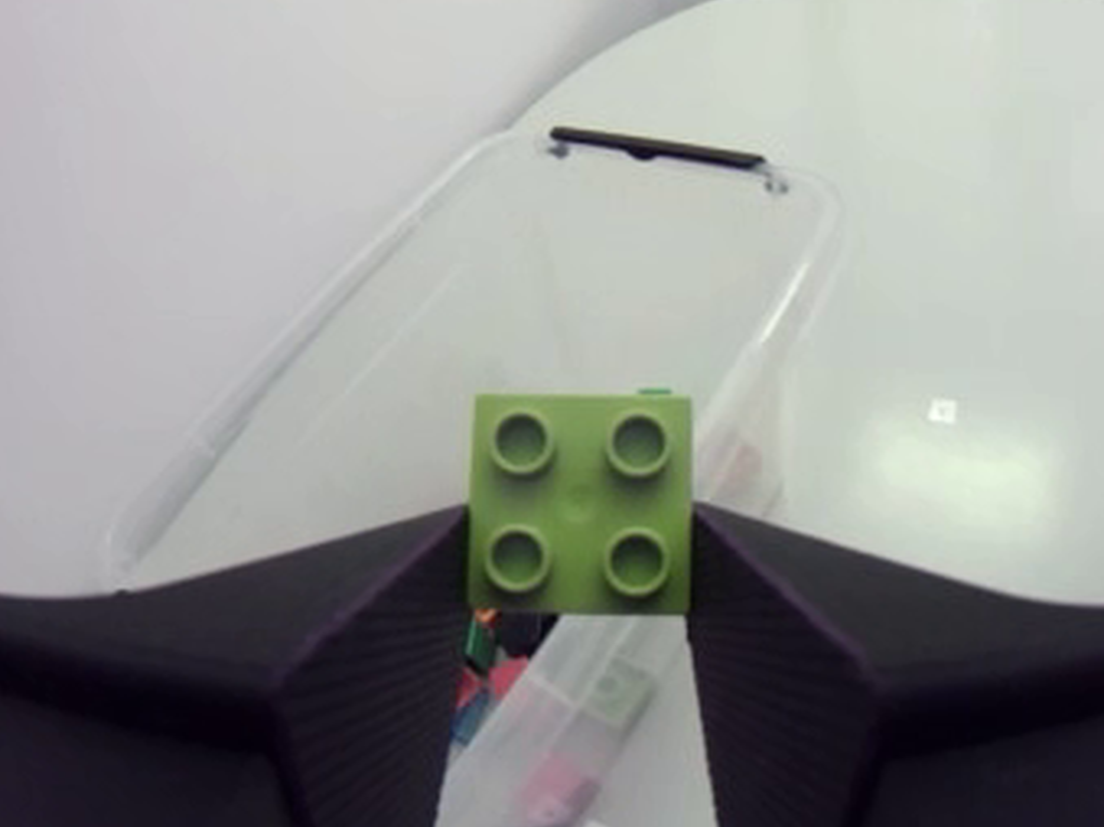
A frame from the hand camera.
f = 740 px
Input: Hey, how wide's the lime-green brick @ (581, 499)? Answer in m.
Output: 0.031 metres
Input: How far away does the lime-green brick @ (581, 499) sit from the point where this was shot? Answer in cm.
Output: 10.0 centimetres
